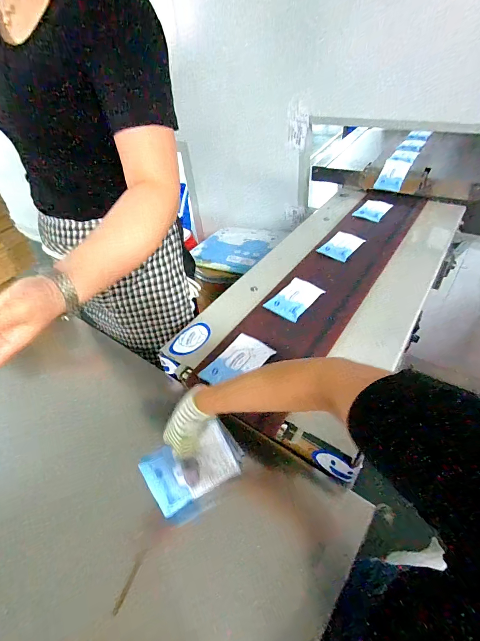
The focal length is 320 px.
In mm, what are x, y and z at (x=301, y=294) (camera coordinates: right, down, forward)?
(149, -63, 773)

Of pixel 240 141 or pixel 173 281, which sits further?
pixel 240 141

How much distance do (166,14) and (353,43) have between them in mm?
1000

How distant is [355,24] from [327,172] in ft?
1.660

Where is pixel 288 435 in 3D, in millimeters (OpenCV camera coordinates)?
(81, 190, 530)

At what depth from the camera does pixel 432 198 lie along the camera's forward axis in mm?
1411

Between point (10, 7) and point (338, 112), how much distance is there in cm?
116.7

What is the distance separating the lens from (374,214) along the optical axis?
1.200 metres

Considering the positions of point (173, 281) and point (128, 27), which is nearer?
point (128, 27)

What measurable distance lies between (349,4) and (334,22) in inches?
2.62

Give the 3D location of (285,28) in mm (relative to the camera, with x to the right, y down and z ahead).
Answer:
(191, -1217, 1343)

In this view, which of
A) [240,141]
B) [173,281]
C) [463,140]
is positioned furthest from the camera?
[240,141]

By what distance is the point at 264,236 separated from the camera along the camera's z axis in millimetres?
1646

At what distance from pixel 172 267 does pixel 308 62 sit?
1172mm

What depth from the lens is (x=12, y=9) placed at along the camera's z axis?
1.663 feet

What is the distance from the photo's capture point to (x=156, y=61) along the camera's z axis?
1.694ft

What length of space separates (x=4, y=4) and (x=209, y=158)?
1409 mm

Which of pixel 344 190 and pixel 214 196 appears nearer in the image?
pixel 344 190

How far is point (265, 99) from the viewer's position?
1508mm

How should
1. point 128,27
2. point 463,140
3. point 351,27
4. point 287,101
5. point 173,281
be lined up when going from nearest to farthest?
point 128,27 < point 173,281 < point 351,27 < point 463,140 < point 287,101

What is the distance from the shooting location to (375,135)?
4.609ft

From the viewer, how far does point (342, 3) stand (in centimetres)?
115.8

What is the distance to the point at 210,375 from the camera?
0.606 metres
